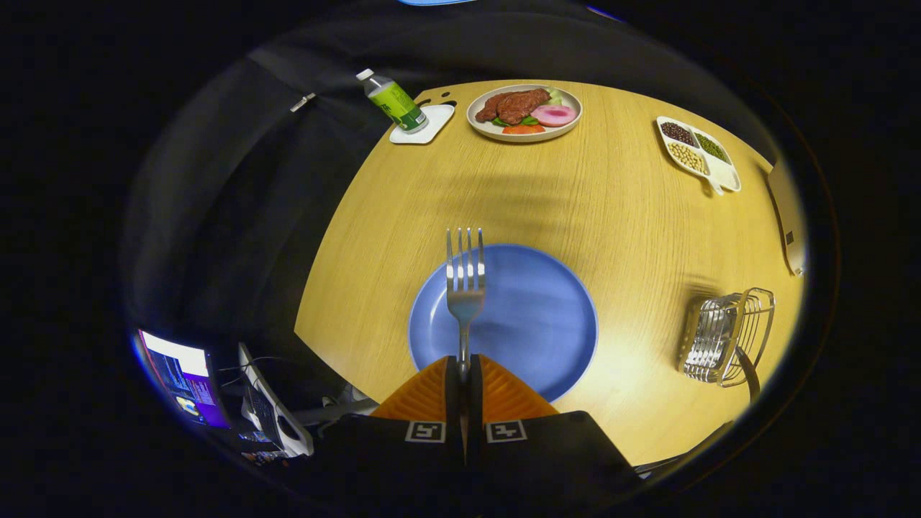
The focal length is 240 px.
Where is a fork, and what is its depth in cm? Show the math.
Position in the image: (465, 296)
Edge pixels: (447, 305), (483, 305)
Apparent size = 483 − 447 = 36 px
True size ≈ 2.5 cm
Depth = focal length × true size / apparent size = 240 × 2.5 / 36 = 16.7 cm
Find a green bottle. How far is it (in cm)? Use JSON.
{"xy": [417, 121], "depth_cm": 40.9}
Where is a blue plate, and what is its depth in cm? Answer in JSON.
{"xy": [535, 324], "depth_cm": 25.1}
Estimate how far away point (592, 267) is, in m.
0.248
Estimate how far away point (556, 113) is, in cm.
30.9
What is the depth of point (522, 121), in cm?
33.3
